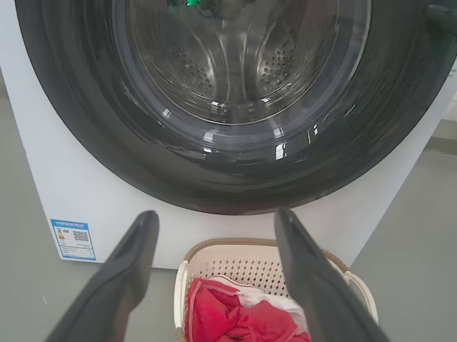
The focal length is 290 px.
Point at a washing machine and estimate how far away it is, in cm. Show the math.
Position in the image: (232, 88)
Opposite edges: (15, 115), (441, 115)
Size in pixels = 441 − 15 = 426 px
Real size ≈ 59.8 cm
Distance from the camera = focal length × real size / size in pixels = 290 × 59.8 / 426 = 40.7 cm
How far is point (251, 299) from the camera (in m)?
0.508
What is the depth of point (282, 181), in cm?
42.9
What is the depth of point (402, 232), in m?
0.842
